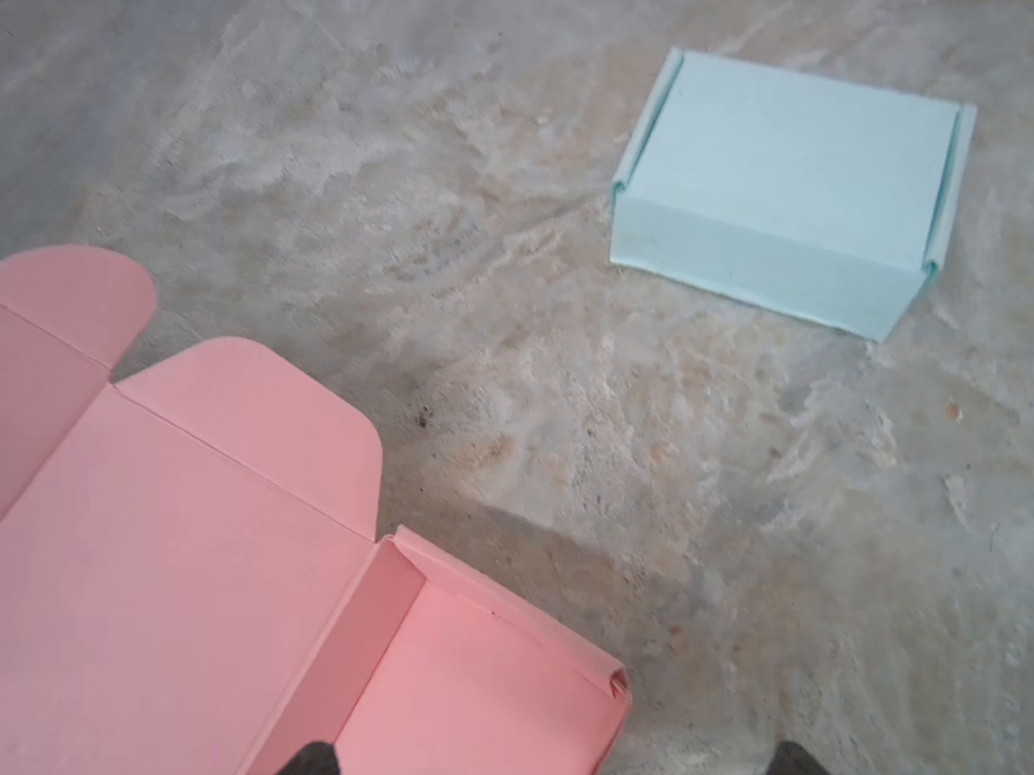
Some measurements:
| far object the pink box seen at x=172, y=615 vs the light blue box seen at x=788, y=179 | The light blue box. |
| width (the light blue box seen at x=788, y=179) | 0.157 metres. |
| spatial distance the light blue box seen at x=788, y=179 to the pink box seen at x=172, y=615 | 0.319 metres. |
